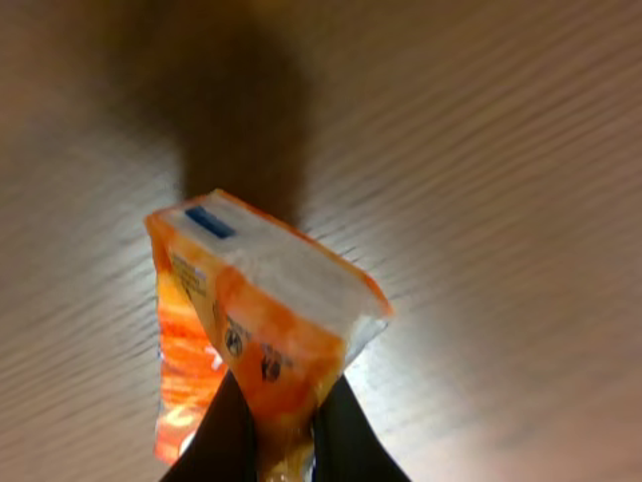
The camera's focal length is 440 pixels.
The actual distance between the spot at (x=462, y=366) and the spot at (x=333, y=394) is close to 3.2 in.
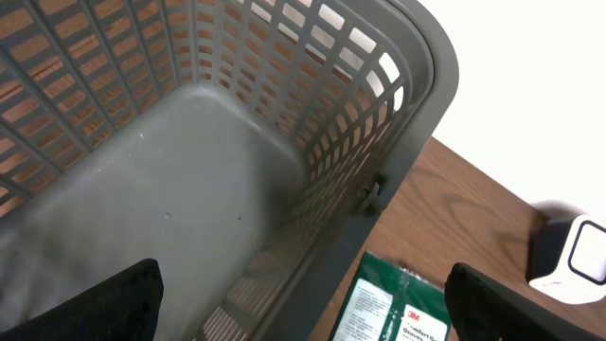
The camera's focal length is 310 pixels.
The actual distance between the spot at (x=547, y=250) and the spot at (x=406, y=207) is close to 9.3 in.
